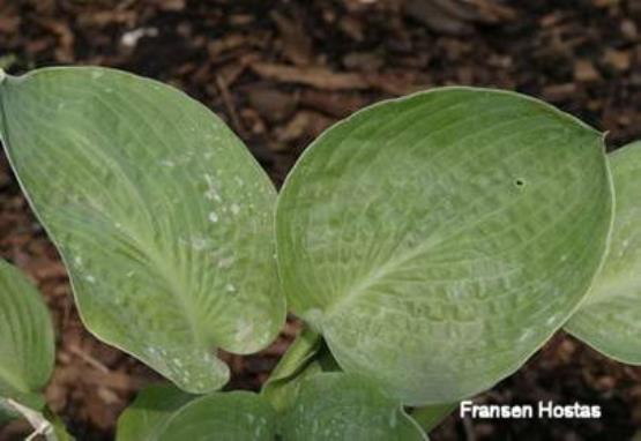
Question: Can you tell how far the green leaf @ [442, 236] is from the camera? I need it in cm.
Answer: 74.2

Question: depth from camera for the wood chip @ [311, 76]
I need it in cm.
Answer: 119.9

Question: How far from the wood chip @ [311, 76] is the green leaf @ [442, 236]? I need it in cm.
Answer: 46.9

Question: Tell me the distance from the viewpoint to the spot at pixel [25, 379]. I need it in cm.
Answer: 78.4

Question: Find the depth of the spot at pixel [630, 353]. I need it in cm.
Answer: 76.9

Question: So how far is the spot at pixel [630, 353] from the spot at pixel [25, 379]? I need it in cm.
Answer: 24.1

Question: In this photo, does the spot at pixel [335, 244] lie less than 30 centimetres from the point the shot was taken from?
Answer: No

Question: Judging from the image, how far is the spot at pixel [335, 244] from the spot at pixel [17, 294]? I need it in cm.
Answer: 13.2

